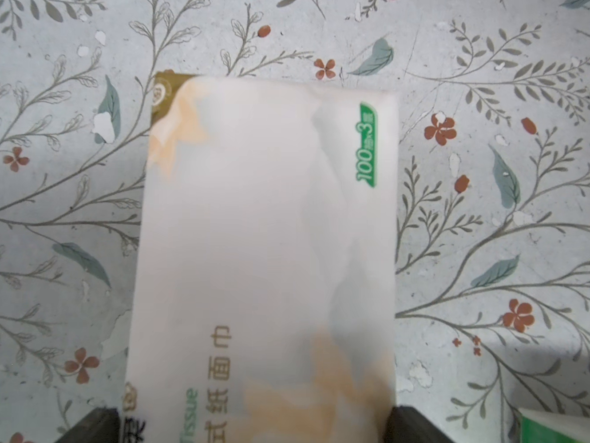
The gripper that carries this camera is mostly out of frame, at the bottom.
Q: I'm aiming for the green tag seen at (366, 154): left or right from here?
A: The green tag seen at (366, 154)? right.
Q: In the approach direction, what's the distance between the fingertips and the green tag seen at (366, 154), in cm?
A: I'd say 3.7cm.
